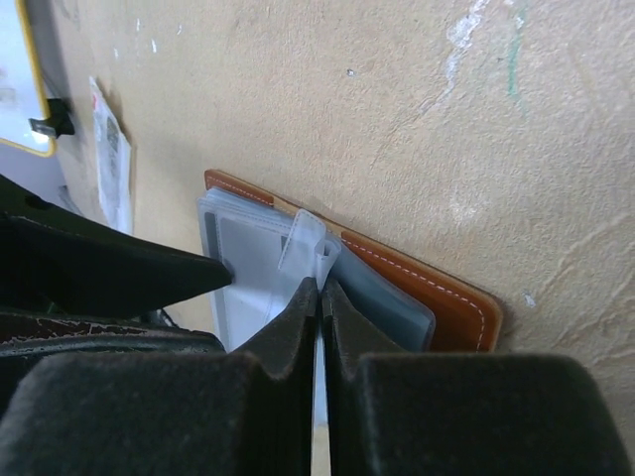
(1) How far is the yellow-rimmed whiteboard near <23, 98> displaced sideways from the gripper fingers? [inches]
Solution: Left 12.1 in.
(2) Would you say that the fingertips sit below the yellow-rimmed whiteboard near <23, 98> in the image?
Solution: Yes.
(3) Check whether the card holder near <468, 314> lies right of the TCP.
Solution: Yes.
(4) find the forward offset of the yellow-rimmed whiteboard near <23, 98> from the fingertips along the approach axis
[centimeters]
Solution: Approximately 28.4 cm.
